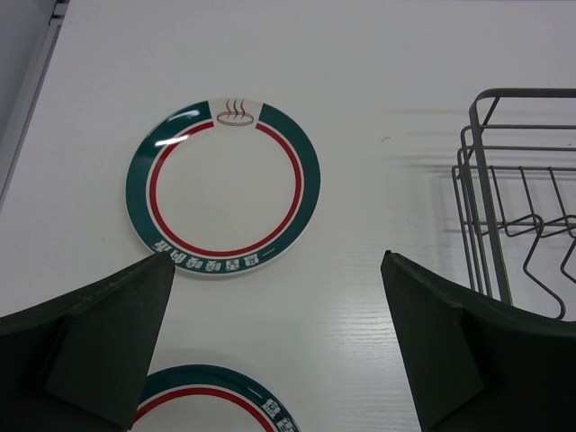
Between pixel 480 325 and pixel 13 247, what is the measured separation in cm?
42.9

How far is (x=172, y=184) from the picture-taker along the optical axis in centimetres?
37.9

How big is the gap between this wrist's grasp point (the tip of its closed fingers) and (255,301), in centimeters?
19.7

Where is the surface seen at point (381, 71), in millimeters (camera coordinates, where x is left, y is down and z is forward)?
(-111, -180, 435)

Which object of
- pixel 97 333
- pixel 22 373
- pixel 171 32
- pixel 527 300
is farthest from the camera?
pixel 171 32

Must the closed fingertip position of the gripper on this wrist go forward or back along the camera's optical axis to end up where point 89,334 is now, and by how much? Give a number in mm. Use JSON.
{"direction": "back", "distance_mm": 61}

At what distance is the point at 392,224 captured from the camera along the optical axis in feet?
1.185

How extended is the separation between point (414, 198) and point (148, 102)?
32.7 centimetres

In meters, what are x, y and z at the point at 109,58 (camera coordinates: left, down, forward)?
(0.234, -0.204, 0.448)

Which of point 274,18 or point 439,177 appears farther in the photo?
point 274,18

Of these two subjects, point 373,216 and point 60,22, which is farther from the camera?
point 60,22

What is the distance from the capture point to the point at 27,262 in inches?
13.77

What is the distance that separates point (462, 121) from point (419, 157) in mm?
73

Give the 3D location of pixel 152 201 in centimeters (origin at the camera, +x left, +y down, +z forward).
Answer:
(14.6, -1.6, 36.9)

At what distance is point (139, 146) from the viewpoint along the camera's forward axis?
389 mm

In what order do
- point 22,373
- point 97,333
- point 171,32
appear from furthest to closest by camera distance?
1. point 171,32
2. point 97,333
3. point 22,373

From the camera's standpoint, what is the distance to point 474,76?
0.431 metres

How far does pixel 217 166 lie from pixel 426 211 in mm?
227

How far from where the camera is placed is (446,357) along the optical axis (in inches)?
3.48

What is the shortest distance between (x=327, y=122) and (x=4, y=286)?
1.225 ft

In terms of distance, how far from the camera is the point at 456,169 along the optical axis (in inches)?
15.19

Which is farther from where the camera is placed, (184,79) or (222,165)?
(184,79)

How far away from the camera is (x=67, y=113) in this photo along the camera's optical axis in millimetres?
417

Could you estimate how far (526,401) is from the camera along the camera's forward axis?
0.203ft

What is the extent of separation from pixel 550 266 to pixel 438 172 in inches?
5.55

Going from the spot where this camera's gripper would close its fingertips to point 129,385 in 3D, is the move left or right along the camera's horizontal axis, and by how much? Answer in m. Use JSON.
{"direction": "left", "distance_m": 0.044}

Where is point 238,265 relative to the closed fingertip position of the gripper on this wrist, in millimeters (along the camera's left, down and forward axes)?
(45, 28, 193)
